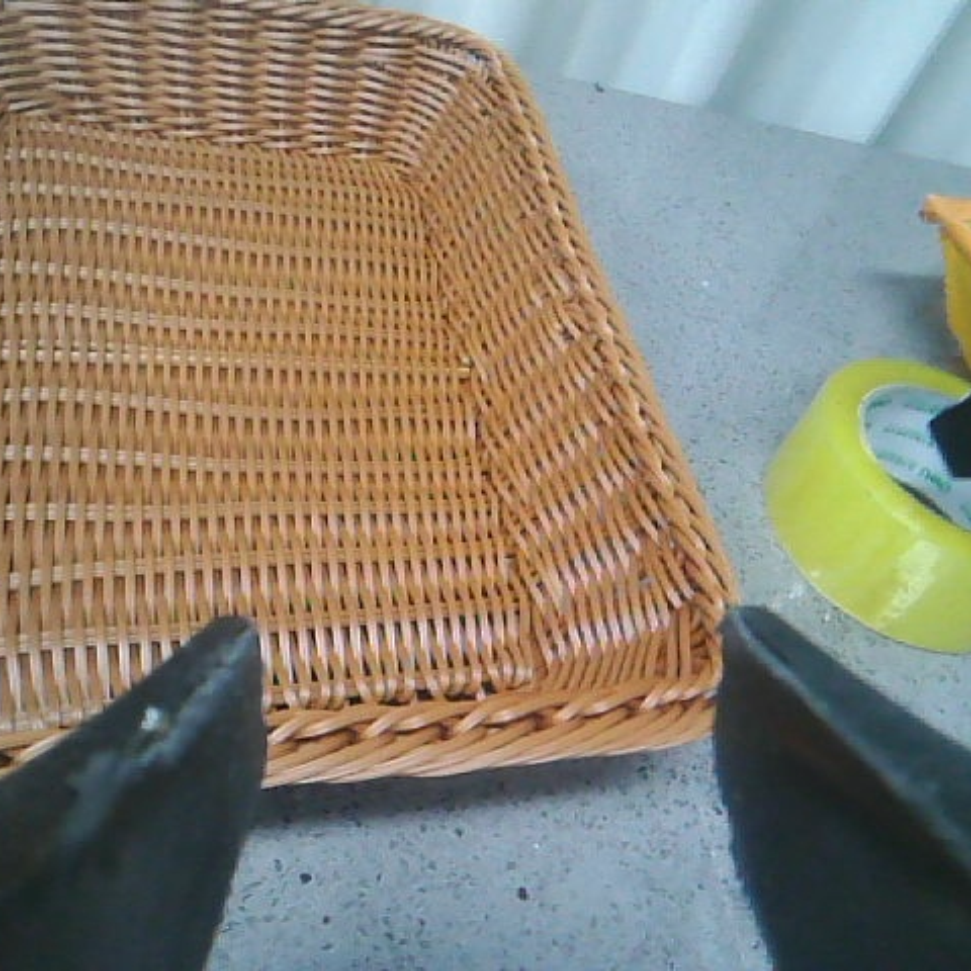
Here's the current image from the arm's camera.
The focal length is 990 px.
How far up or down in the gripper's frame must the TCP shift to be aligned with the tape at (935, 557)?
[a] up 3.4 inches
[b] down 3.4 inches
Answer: b
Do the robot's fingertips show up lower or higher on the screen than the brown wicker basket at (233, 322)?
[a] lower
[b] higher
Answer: a
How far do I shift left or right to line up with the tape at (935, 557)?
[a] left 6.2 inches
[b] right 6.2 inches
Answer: b
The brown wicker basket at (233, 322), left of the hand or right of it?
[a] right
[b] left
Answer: b
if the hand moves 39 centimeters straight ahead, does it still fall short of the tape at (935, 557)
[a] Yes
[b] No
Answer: b
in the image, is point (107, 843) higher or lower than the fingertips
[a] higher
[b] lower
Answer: b
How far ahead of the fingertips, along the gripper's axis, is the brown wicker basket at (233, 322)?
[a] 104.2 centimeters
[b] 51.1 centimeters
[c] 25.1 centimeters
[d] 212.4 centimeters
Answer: c
